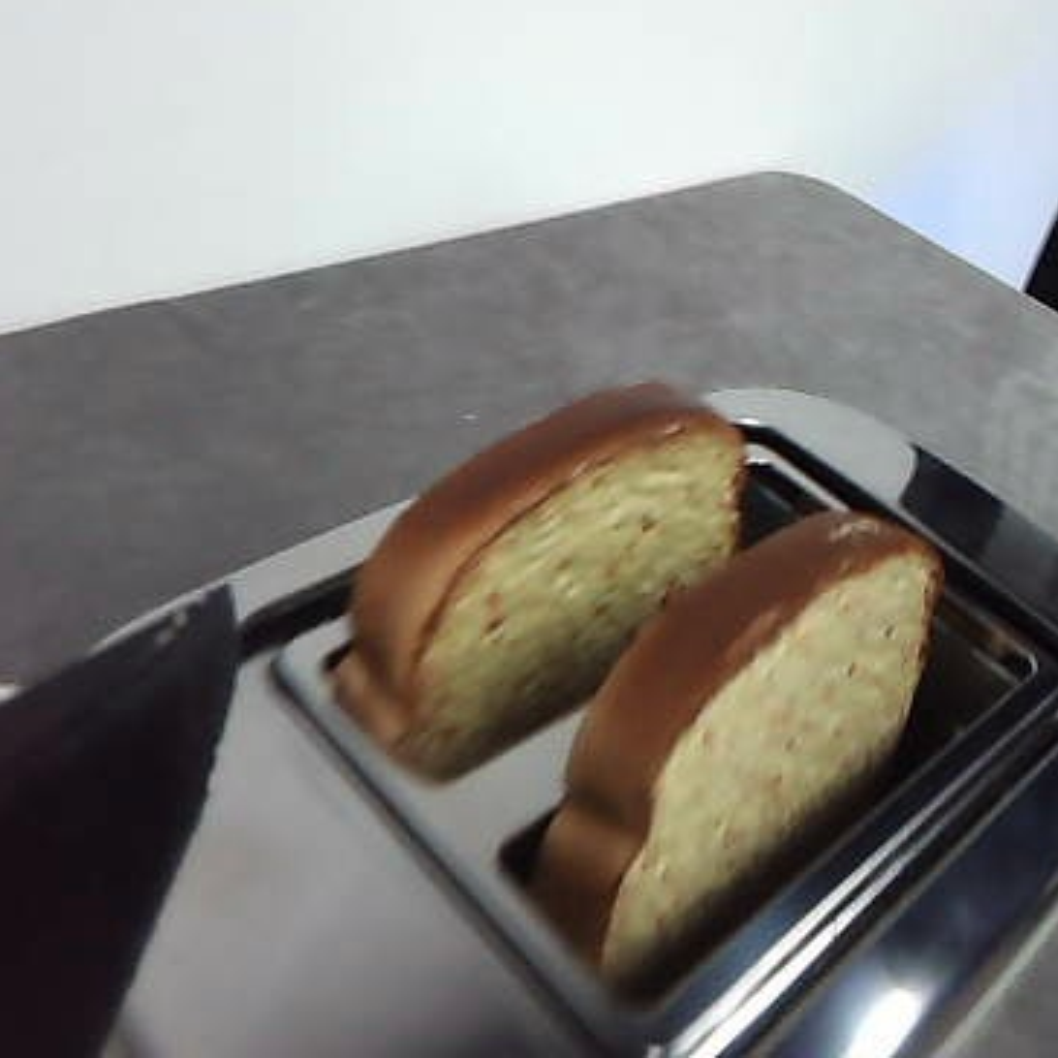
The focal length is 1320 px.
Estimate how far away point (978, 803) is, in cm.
26.5
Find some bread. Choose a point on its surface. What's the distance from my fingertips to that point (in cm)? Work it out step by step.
Where the fingertips would meet: pixel (686, 628), depth ≈ 13.3 cm
Bread: pixel (513, 579), depth ≈ 25.5 cm
Forward = object depth − fingertip depth = 25.5 − 13.3 = 12.2 cm
Right of the fingertips ≈ -3.4 cm
Down from the fingertips ≈ 1.5 cm
Total distance = √(forward² + right² + down²) = √(12.2² + (-3.4)² + 1.5²) = 12.8 cm
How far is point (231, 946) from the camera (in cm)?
20.5
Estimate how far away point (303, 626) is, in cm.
26.0
